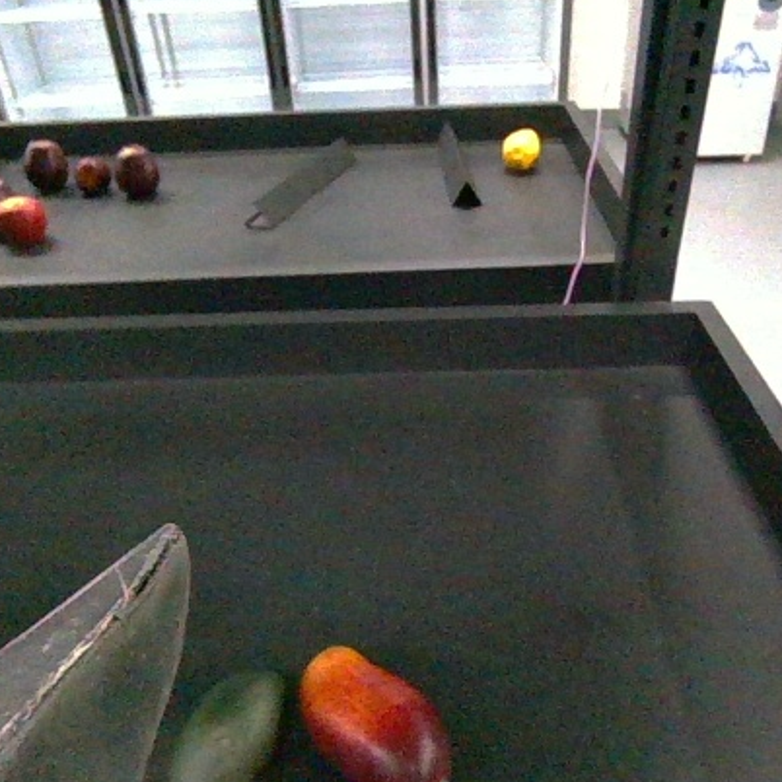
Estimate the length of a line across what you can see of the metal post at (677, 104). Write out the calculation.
Actual size ≈ 6.7 cm
Edge pixels: (634, 97), (703, 109)
Size in pixels = √((703 - 634)² + (109 - 97)²) = 70 px
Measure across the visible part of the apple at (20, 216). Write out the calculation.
Actual size ≈ 7.5 cm
Edge pixels: (20, 197), (20, 246)
Size in pixels = 246 - 197 = 49 px
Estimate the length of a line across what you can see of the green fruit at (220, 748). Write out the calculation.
Actual size ≈ 5.3 cm
Edge pixels: (182, 735), (265, 763)
Size in pixels = √((265 - 182)² + (763 - 735)²) = 88 px
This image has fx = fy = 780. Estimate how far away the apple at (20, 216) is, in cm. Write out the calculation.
Distance = focal length · actual size / size in pixels = 780 · 7.5 / 49 = 119.4 cm
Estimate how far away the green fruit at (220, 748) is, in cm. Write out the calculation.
Distance = focal length · actual size / size in pixels = 780 · 5.3 / 88 = 47.0 cm
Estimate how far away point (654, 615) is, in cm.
58.8
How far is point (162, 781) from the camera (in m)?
0.477
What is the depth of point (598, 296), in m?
0.942
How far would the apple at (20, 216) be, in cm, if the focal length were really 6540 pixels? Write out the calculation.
Distance = focal length · actual size / size in pixels = 6540 · 7.5 / 49 = 1001.0 cm
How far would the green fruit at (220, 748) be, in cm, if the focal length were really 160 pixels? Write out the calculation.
Distance = focal length · actual size / size in pixels = 160 · 5.3 / 88 = 9.6 cm
